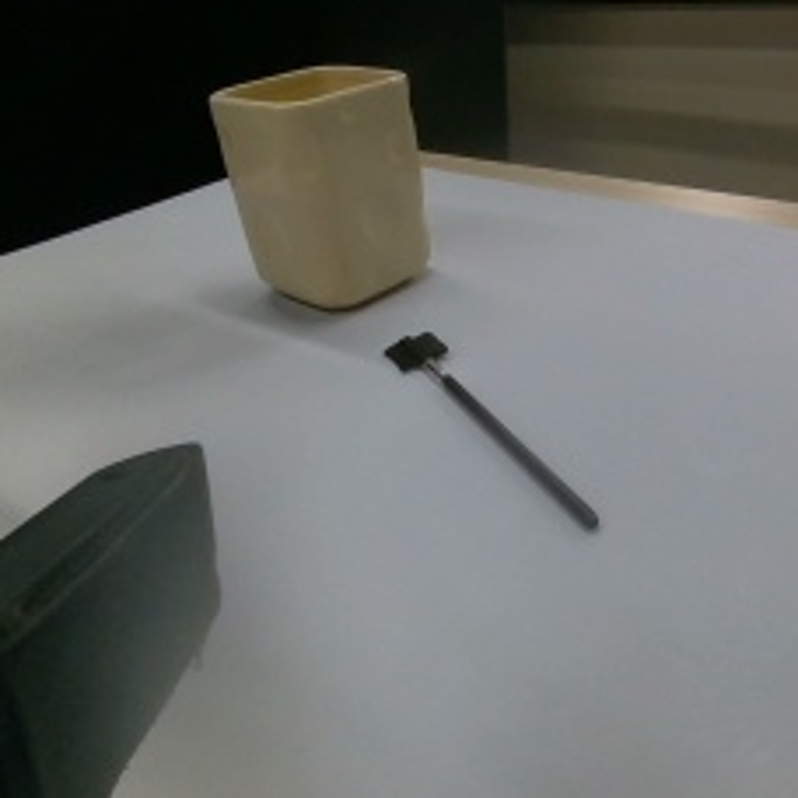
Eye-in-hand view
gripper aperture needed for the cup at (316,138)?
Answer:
9.6 centimeters.
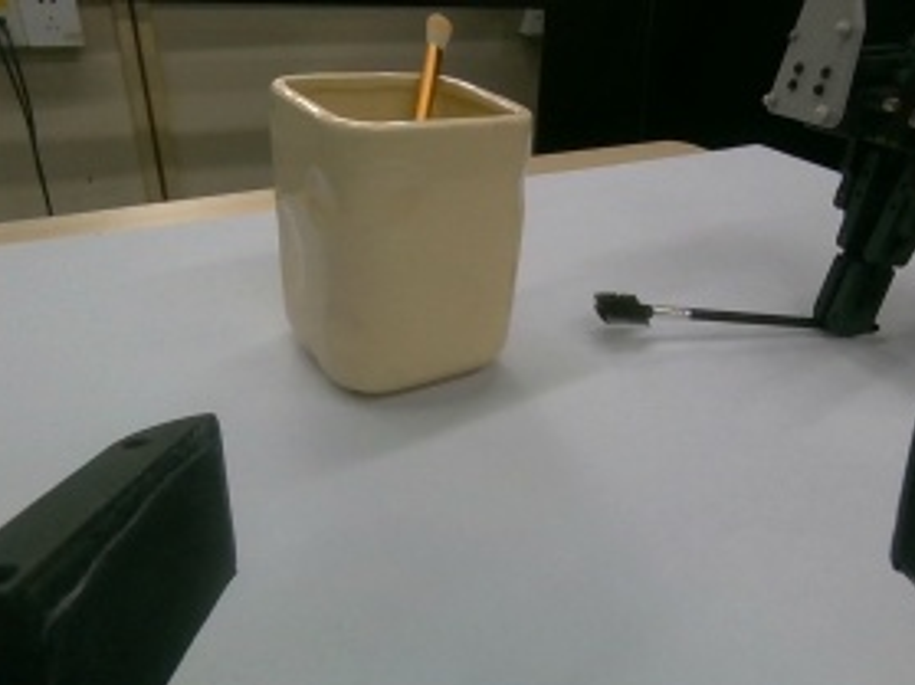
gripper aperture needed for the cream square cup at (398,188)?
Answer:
9.5 centimeters.
